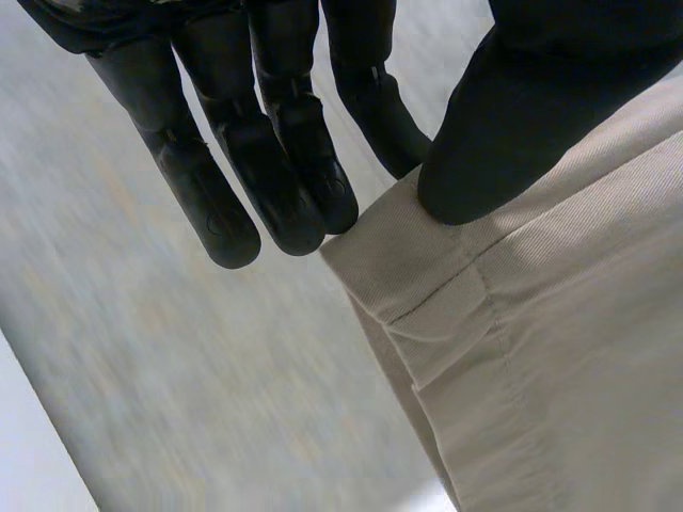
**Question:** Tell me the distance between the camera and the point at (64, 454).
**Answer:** 0.543 m.

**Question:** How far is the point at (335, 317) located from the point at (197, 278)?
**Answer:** Roughly 0.201 m.

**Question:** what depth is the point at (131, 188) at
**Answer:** Approximately 0.595 m.

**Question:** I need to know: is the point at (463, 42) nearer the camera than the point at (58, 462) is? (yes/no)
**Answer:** no

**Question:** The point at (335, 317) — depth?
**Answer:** Roughly 0.595 m from the viewpoint.

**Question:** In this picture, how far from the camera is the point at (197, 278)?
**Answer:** It's roughly 0.587 m from the lens.

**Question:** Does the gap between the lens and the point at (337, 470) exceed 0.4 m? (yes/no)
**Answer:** yes

